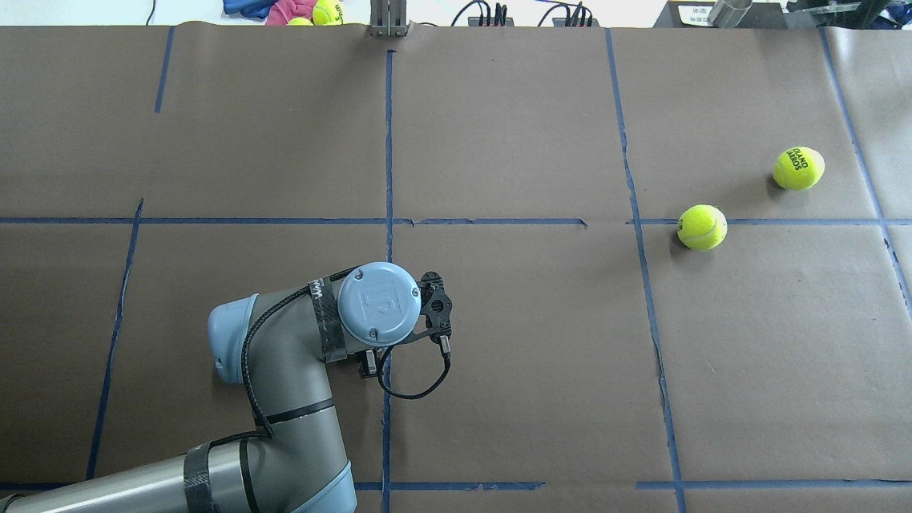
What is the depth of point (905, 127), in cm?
97.5
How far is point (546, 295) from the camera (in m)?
0.856
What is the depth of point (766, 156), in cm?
94.2
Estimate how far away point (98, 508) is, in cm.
46.7
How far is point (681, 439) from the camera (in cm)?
78.4
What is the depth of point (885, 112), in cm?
98.1
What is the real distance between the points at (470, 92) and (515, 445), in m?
0.600
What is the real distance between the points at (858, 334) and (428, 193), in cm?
68.1
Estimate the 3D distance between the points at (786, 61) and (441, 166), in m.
0.673
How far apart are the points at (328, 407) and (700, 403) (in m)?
0.572
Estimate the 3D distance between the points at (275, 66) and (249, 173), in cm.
22.7
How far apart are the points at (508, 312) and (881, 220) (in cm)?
63.2
